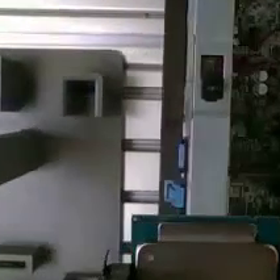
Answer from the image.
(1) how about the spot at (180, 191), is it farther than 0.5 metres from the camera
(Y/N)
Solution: N.
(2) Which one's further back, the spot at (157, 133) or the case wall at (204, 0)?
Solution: The spot at (157, 133).
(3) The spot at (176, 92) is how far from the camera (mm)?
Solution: 373 millimetres.
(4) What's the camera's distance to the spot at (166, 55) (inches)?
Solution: 14.7 inches.
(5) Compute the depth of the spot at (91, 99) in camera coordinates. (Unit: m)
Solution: 0.374 metres.
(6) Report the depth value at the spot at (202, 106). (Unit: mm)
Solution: 221 millimetres.
